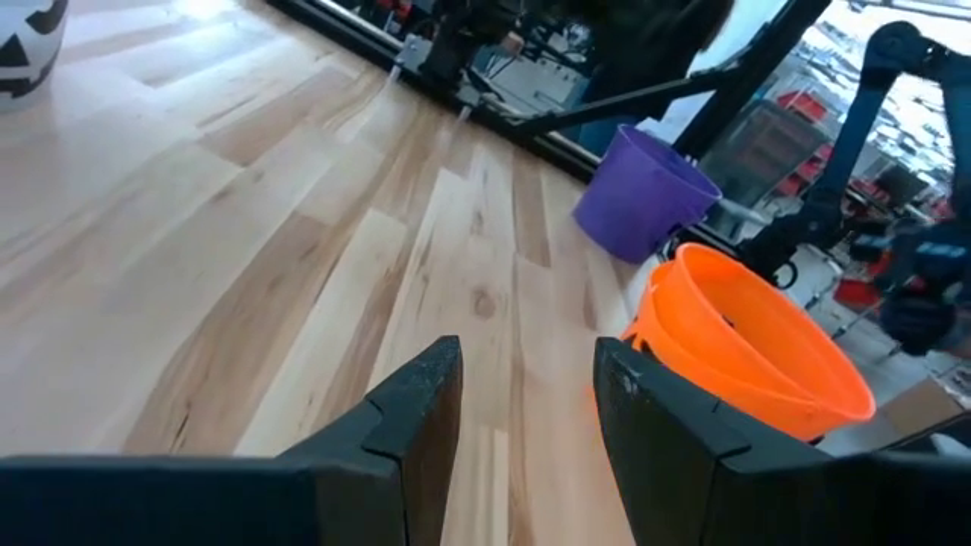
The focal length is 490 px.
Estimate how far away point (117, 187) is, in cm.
27.7
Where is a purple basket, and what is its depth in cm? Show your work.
Pixel: (648, 196)
Opposite edges: (599, 168), (677, 230)
Span in pixels = √((677 − 599)² + (230 − 168)²) = 100 px
Physical span ≈ 11.5 cm
Distance from the camera = focal length × physical span ÷ span in pixels = 490 × 11.5 ÷ 100 = 56.4 cm
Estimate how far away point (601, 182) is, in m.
0.576
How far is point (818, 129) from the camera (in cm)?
211.8
